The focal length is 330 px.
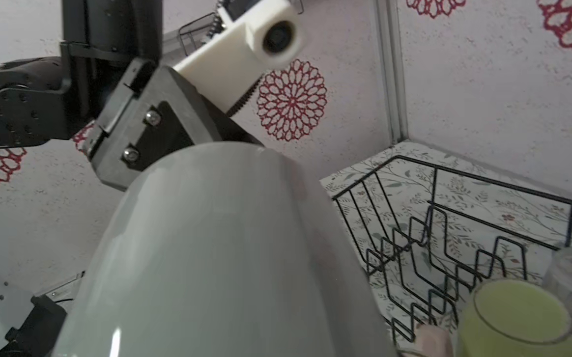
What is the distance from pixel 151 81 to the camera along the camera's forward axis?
156mm

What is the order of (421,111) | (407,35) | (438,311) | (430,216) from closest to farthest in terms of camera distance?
(438,311) < (430,216) < (407,35) < (421,111)

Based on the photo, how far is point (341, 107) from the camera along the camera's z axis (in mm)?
807

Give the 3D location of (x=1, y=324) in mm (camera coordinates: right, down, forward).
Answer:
(-312, 152, 314)

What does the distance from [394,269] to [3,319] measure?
1.643ft

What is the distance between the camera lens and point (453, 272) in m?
0.49

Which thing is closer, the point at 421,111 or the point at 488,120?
the point at 488,120

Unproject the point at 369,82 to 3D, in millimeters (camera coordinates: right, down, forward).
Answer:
(186, -212, 816)

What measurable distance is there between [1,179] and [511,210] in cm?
87.8

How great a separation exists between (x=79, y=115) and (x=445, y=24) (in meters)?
0.66

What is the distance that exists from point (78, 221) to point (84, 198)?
0.171 ft

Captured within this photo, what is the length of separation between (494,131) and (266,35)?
60.5 centimetres

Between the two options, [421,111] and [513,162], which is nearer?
[513,162]

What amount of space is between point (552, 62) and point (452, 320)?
1.245 ft

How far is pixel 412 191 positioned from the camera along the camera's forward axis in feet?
2.15

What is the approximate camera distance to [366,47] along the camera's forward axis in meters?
0.78

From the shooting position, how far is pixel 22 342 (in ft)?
1.07

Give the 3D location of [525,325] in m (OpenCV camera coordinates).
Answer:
(0.164, 0.097, 0.270)

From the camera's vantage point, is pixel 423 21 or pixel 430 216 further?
pixel 423 21

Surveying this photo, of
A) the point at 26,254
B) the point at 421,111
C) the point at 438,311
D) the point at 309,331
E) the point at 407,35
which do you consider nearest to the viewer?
the point at 309,331

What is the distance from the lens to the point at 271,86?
715mm

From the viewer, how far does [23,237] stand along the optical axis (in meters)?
0.60

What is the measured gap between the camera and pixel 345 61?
2.529 feet
